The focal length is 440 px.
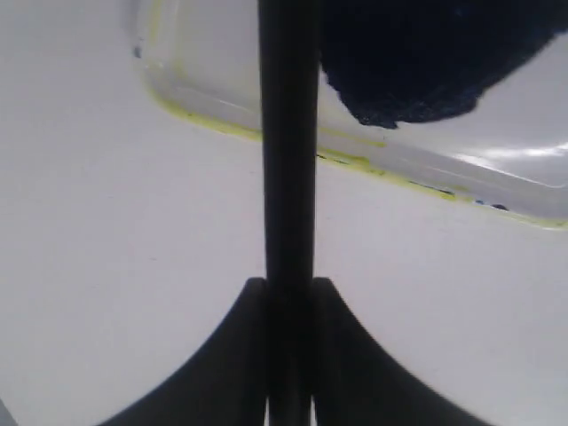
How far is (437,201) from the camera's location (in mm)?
242

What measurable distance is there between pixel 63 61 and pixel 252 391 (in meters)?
0.243

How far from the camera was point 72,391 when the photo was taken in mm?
359

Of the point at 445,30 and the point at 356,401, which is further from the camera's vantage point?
the point at 445,30

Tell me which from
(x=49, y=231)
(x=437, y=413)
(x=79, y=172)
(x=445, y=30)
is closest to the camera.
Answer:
(x=437, y=413)

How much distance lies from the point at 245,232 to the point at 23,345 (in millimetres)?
219

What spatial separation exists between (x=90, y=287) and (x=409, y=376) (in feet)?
0.952

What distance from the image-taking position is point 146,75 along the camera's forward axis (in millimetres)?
239

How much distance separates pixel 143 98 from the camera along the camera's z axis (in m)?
0.251

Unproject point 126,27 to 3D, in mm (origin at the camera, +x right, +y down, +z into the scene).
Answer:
(-84, -89, 237)

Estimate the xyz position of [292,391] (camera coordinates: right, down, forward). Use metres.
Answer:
(0.002, 0.047, 0.103)

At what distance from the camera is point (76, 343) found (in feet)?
1.106

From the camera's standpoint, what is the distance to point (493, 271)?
25.1cm

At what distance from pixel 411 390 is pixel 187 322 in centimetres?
26.3

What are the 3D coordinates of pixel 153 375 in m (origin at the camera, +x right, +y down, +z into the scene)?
(-0.098, 0.139, 0.335)

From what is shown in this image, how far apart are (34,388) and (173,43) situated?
312mm

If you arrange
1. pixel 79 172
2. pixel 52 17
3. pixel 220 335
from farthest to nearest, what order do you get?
pixel 79 172, pixel 52 17, pixel 220 335

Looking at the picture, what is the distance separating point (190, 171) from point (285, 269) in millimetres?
183

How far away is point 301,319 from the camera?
9.8 cm

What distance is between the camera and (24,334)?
344 millimetres

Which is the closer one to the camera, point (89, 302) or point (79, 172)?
point (79, 172)

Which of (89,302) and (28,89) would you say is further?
(89,302)

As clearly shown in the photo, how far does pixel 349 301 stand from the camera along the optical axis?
276mm
